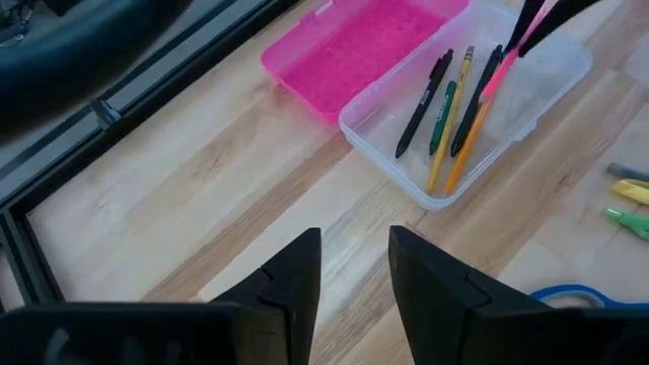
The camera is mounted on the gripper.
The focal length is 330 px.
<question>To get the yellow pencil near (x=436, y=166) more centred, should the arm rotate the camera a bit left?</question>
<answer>no</answer>
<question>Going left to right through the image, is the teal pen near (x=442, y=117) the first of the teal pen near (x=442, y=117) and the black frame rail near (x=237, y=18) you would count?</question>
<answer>no</answer>
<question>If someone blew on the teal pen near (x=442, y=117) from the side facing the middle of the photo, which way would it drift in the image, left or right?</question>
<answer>right</answer>
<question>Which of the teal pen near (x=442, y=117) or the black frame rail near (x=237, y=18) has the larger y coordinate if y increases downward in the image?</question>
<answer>the teal pen</answer>
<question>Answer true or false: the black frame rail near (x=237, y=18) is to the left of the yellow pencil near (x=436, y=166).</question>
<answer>true</answer>
